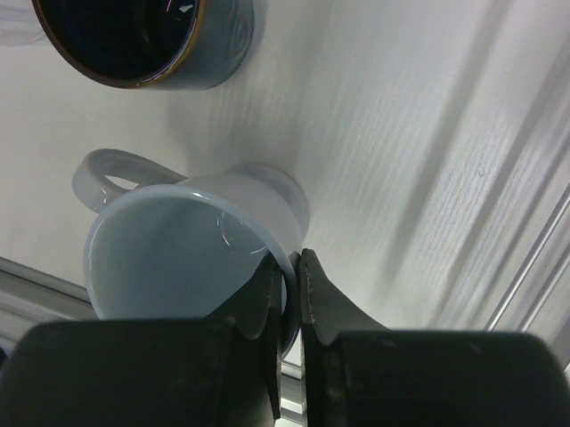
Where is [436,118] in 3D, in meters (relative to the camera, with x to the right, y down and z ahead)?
(0.077, -0.050, 0.182)

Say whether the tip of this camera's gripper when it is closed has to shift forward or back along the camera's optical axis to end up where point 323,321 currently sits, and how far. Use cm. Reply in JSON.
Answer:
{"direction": "back", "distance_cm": 7.3}

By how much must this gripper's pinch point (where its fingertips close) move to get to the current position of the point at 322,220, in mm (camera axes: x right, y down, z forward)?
(19, -15, 62)

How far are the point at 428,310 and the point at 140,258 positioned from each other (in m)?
0.172

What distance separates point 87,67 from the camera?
0.127m

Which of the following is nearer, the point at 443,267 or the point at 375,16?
the point at 375,16

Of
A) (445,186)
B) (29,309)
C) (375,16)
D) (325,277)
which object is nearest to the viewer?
(325,277)

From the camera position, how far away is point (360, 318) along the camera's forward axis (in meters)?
0.079

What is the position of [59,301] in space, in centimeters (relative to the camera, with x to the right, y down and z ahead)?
(-18.1, 6.8, 27.0)

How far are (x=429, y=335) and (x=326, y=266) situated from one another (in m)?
0.190

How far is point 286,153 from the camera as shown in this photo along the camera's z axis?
20.2cm

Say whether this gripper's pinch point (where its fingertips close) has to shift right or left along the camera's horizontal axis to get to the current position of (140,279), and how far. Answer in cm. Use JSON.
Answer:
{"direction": "left", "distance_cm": 6.8}

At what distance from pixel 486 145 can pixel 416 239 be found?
0.063 m

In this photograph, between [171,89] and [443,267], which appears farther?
[443,267]

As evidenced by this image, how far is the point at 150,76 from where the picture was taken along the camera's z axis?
4.78 inches

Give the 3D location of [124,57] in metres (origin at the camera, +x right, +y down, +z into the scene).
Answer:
(-0.071, -0.068, 0.149)

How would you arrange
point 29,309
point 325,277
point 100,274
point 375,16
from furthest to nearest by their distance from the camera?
point 29,309 > point 375,16 > point 100,274 > point 325,277

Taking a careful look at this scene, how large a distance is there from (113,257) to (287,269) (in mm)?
76

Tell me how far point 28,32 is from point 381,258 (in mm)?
250

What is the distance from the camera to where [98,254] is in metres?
0.135

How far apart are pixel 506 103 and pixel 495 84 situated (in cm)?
1.1

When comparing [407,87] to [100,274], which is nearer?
[100,274]

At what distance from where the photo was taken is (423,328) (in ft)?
0.727

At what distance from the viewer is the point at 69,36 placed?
0.128 metres

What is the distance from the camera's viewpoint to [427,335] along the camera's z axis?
3.2 cm

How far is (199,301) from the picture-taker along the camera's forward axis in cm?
17.2

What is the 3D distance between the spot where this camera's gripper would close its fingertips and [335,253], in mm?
73
